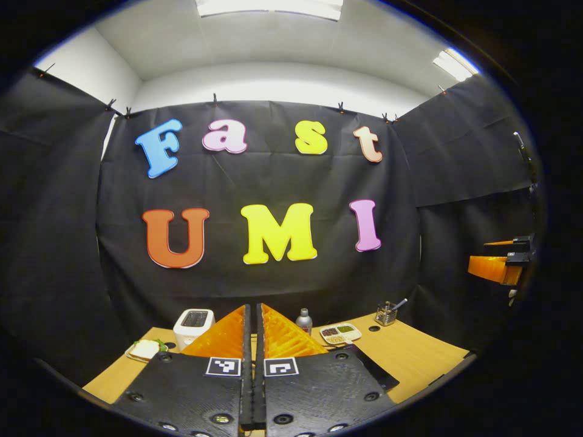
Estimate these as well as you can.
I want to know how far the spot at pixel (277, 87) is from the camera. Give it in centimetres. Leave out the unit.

97.5

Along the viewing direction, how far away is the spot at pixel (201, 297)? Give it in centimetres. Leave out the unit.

69.5

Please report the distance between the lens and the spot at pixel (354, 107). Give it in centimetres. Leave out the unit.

109.2

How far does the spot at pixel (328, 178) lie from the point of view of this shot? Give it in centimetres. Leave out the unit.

92.0

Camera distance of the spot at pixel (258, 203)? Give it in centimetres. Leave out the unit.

81.3

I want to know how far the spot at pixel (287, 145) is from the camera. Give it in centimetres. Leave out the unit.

87.8

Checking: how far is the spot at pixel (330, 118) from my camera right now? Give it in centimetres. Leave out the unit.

96.4

